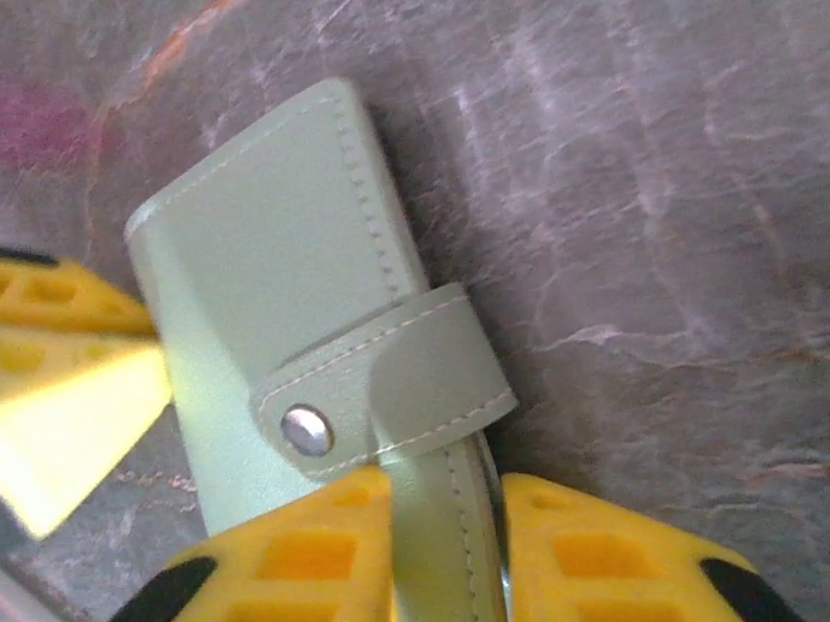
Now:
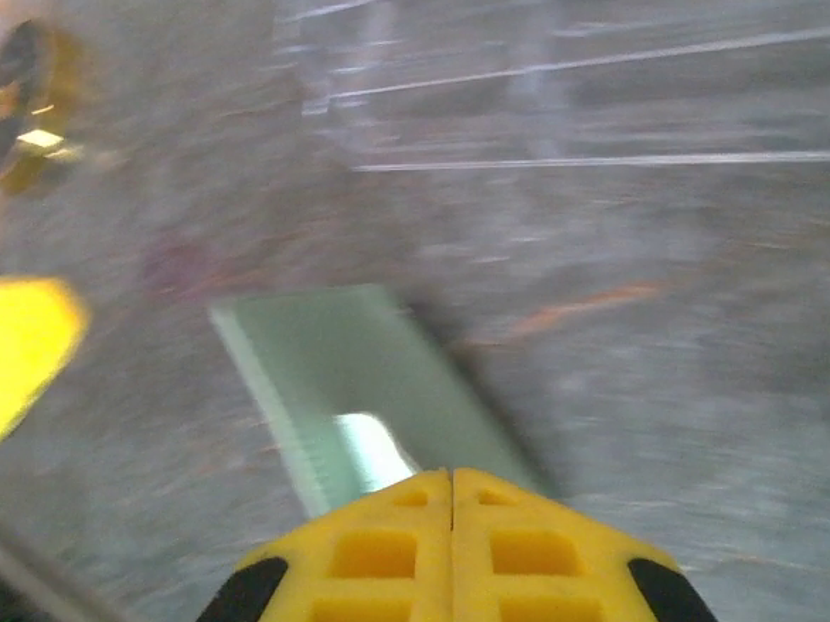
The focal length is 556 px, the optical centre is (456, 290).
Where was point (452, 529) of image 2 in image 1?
on the gripper
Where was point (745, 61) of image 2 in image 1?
out of view
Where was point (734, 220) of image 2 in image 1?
out of view
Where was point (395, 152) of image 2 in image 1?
out of view
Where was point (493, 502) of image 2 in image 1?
on the gripper
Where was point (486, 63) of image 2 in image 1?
out of view
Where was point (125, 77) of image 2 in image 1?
out of view
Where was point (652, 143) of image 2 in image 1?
out of view
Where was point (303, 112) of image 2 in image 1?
out of view
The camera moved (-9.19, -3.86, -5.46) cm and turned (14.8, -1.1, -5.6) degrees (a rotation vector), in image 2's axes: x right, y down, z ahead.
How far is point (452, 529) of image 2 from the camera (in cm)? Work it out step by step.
In image 1: it moves with the camera, so can't triangulate
Estimated depth: about 7.1 cm
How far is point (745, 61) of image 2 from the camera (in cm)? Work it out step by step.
In image 1: out of view, so can't triangulate
Estimated depth: about 17.5 cm
